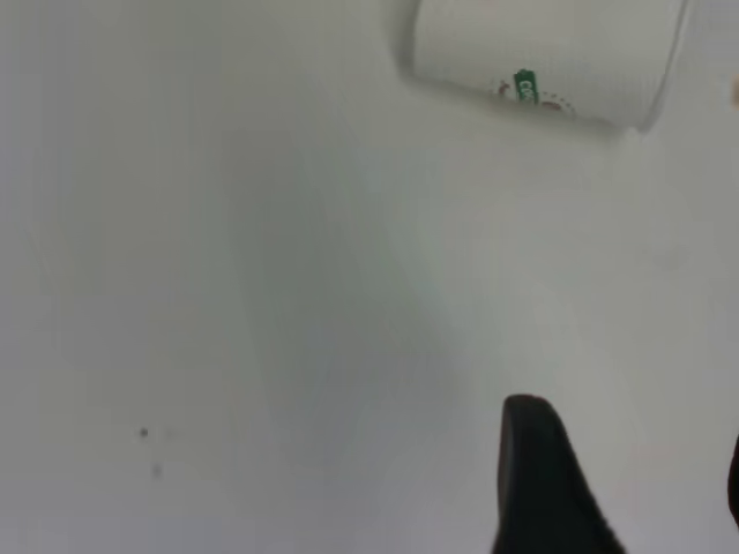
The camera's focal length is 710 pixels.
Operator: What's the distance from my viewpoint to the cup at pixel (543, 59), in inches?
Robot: 14.3 inches
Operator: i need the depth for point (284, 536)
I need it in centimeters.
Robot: 39.8 centimeters
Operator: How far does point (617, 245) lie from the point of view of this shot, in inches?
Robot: 15.7 inches
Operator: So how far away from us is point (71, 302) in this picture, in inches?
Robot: 16.1 inches
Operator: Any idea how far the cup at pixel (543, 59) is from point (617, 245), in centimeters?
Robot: 11.2 centimeters
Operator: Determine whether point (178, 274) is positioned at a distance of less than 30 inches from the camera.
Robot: yep
